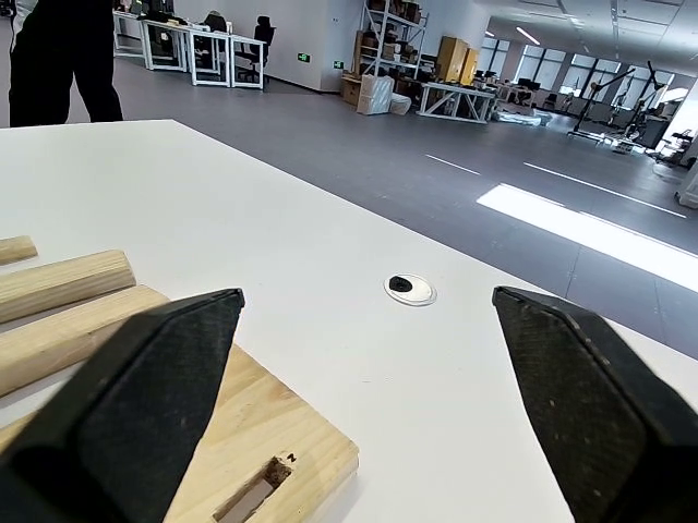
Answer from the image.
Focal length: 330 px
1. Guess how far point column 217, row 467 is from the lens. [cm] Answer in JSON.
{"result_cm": 16.5}
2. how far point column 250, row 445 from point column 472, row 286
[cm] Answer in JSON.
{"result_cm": 30.1}
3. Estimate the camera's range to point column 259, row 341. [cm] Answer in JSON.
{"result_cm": 27.1}
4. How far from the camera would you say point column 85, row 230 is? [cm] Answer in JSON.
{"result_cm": 35.9}
